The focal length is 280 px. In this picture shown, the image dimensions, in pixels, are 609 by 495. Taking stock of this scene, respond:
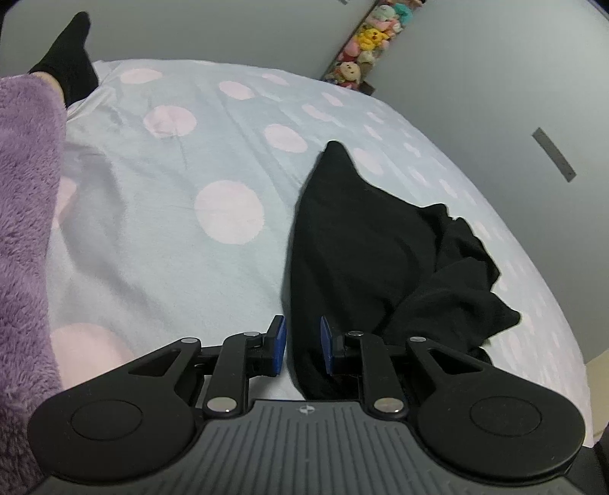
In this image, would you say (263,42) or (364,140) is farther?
(263,42)

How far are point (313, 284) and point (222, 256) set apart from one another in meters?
0.073

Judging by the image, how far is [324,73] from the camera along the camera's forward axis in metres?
1.591

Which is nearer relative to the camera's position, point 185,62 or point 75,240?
point 75,240

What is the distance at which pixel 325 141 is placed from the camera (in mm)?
438

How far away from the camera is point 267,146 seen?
337 millimetres

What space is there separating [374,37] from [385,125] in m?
1.202

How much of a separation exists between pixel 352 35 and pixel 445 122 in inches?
32.91

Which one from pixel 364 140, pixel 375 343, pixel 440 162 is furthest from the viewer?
pixel 440 162

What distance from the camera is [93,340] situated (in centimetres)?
12.2

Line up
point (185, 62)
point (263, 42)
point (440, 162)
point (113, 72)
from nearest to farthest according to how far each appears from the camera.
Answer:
point (113, 72), point (185, 62), point (440, 162), point (263, 42)

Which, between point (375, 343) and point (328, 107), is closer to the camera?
point (375, 343)

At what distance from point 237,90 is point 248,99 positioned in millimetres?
32

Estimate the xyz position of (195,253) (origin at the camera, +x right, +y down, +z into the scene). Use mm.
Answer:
(-83, 0, 196)

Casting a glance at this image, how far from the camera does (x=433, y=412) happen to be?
0.177 ft

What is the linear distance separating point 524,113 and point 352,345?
6.089 ft

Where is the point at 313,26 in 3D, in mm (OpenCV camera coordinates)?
(33, -1294, 1219)

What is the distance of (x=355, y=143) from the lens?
0.503 meters

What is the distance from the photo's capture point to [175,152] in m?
0.248

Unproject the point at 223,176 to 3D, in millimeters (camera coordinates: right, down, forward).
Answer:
(-83, -75, 262)

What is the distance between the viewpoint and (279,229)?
0.258 m

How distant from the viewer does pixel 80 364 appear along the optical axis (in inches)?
4.30

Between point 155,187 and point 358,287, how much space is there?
0.626 ft
